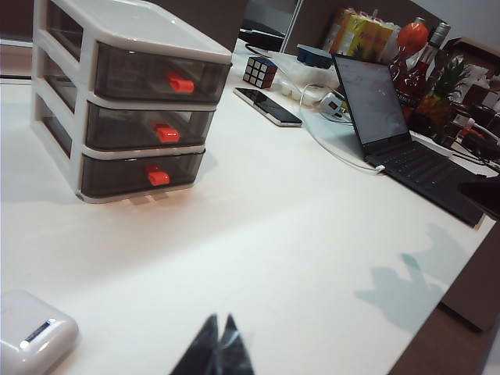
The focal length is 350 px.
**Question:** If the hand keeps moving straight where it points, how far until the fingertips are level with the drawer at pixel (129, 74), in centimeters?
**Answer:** The approach depth from the fingertips to the drawer at pixel (129, 74) is about 22.2 cm.

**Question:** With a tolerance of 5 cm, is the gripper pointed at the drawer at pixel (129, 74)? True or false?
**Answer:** false

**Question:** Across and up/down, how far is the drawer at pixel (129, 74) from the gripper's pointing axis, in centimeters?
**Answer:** To center the drawer at pixel (129, 74) on the tool axis, the gripper moves 9.3 cm left and 2.2 cm up.

